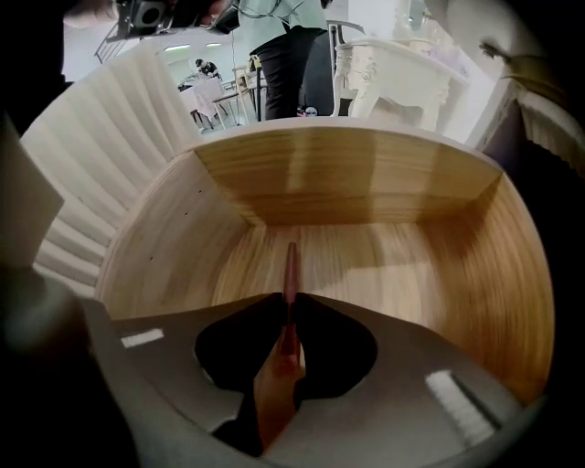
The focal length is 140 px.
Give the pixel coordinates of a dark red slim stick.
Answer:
(289, 265)

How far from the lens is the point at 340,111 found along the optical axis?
1248 mm

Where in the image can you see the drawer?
(385,248)
